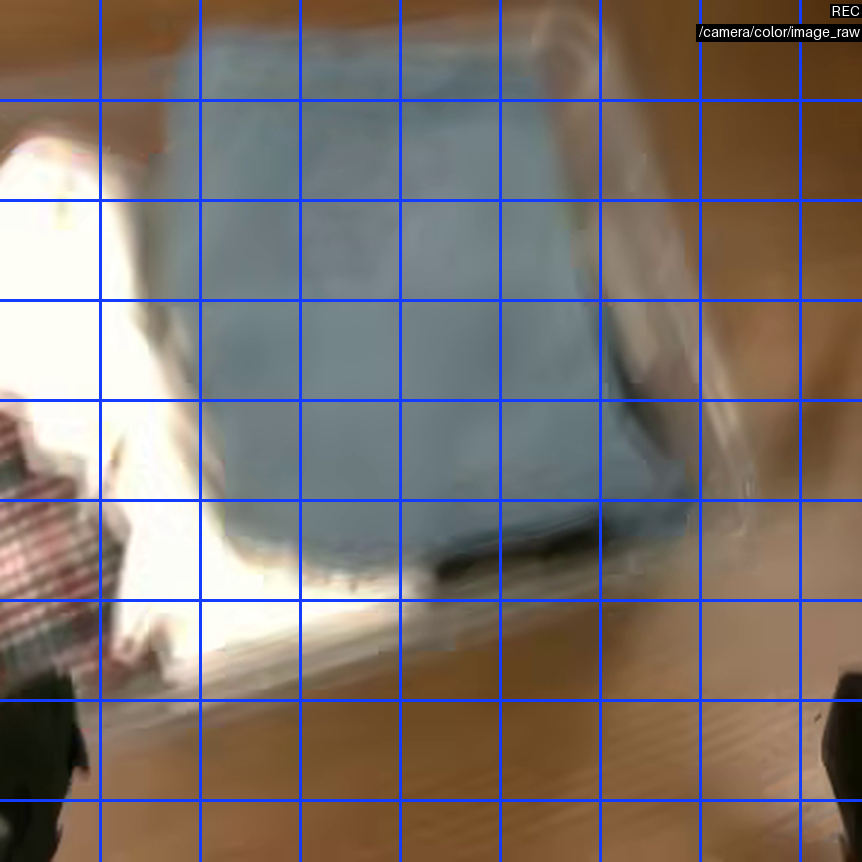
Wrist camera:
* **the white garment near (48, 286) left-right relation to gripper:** left
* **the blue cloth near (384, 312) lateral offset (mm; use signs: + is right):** -32
